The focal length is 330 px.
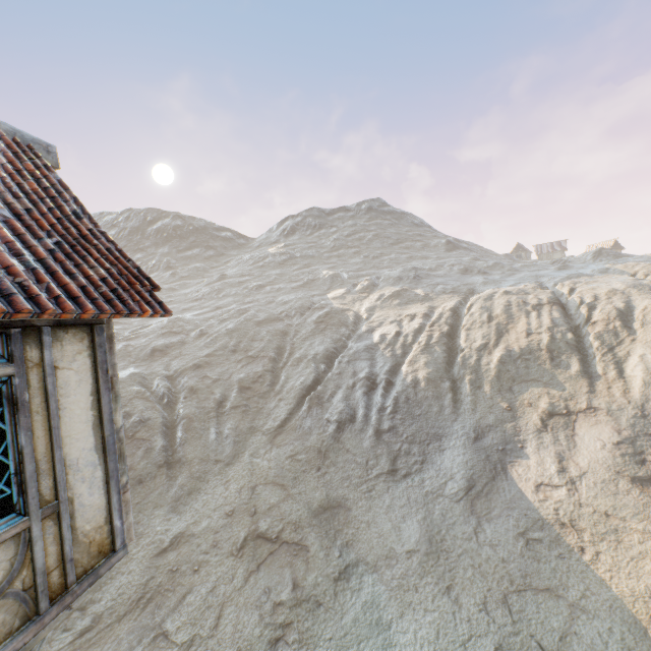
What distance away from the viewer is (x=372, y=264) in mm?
68812

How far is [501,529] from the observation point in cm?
1490

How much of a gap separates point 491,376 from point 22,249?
2655 cm

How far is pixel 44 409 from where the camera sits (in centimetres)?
331

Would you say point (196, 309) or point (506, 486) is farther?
point (196, 309)

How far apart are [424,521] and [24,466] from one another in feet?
56.8

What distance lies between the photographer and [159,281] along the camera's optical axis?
73.9 m

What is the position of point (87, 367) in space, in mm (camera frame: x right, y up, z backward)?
(-2781, -494, -3811)

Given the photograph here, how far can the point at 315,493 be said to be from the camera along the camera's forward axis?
18609 mm

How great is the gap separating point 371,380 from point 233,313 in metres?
25.0

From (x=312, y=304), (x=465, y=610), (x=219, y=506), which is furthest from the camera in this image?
(x=312, y=304)

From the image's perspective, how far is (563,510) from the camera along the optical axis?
15.1m

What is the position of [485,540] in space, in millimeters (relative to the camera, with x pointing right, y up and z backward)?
(7183, -9646, -14594)

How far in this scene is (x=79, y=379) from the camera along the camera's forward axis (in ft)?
12.1

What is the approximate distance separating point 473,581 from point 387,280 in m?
44.1

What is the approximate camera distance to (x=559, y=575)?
1272 centimetres

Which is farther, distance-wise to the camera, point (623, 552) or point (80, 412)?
point (623, 552)

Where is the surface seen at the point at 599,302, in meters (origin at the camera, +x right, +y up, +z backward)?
(23.86, 1.99, -28.33)

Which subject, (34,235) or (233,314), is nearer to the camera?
(34,235)

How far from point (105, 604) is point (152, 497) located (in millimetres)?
5421

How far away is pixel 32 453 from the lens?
313cm

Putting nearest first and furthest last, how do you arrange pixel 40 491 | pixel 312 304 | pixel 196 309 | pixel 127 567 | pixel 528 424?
pixel 40 491 < pixel 127 567 < pixel 528 424 < pixel 312 304 < pixel 196 309

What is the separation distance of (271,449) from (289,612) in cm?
1002
